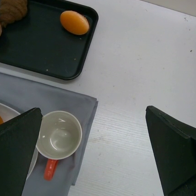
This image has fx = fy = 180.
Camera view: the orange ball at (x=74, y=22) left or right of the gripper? left
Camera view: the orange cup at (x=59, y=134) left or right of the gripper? left
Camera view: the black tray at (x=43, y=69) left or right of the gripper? left
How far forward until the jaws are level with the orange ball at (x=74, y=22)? 350 millimetres
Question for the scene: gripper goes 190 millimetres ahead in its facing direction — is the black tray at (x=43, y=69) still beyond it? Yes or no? yes
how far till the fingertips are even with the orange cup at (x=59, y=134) 76 millimetres
